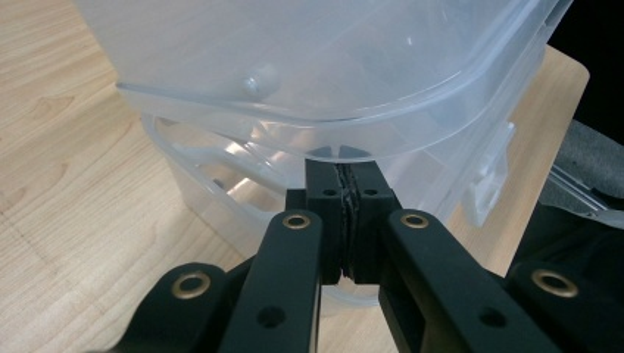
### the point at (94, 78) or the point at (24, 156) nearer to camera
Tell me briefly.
The point at (24, 156) is in front.

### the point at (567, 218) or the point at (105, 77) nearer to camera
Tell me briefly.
The point at (105, 77) is in front.

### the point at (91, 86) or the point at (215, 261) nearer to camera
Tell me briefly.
The point at (215, 261) is in front.

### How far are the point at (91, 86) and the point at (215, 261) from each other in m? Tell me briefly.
They're about 0.221 meters apart.

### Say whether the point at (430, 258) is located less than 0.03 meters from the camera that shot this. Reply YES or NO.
NO

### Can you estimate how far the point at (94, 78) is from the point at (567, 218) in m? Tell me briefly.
About 0.564 meters apart.

